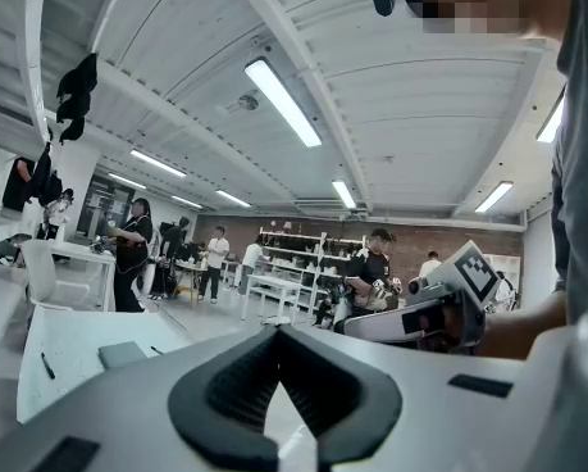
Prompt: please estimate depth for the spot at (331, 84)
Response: 1.64 metres.

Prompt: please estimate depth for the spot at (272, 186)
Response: 4.22 metres.

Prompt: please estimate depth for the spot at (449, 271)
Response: 0.19 metres.

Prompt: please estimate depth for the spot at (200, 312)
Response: 2.93 metres.

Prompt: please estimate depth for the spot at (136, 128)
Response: 2.57 metres.

